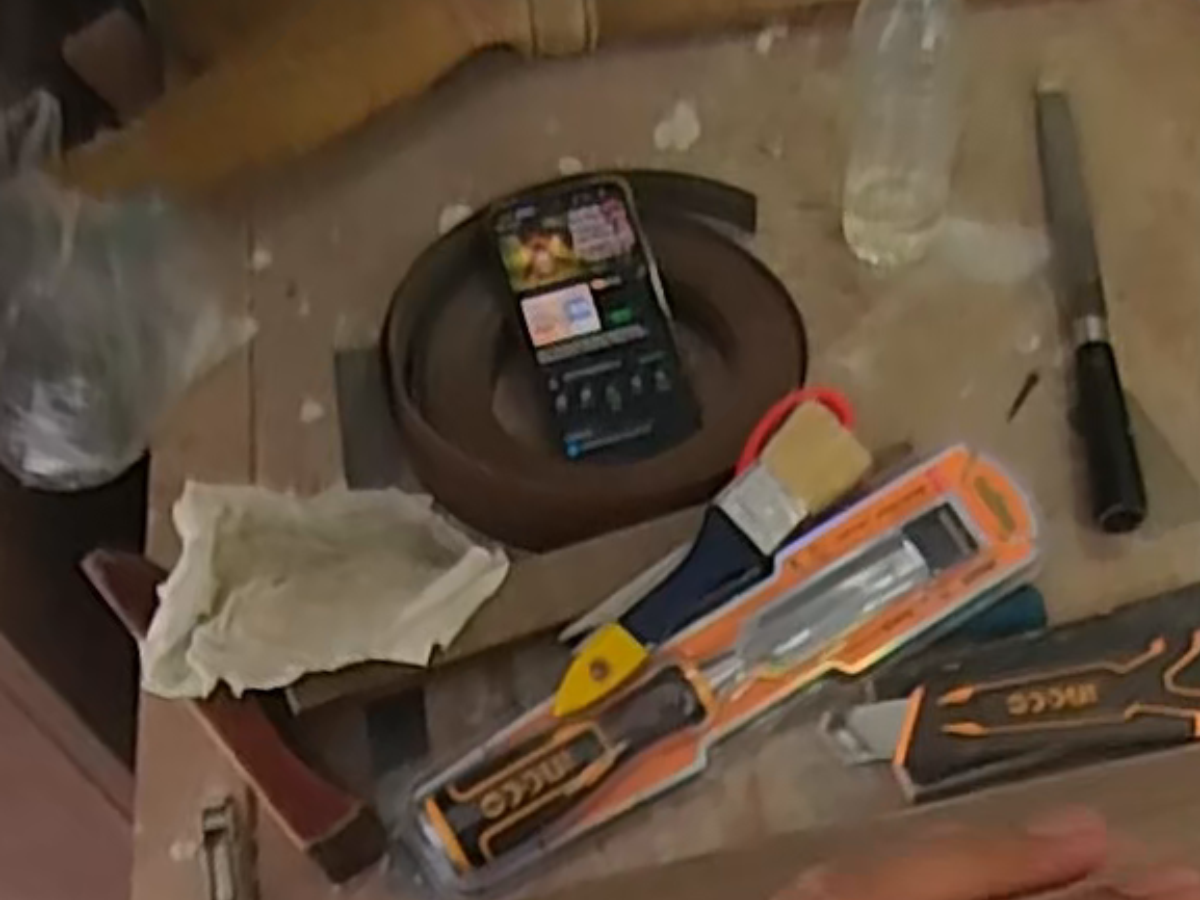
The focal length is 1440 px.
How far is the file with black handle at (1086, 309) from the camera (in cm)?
77.8
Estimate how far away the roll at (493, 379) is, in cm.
74.8
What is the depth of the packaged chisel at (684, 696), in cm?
64.2
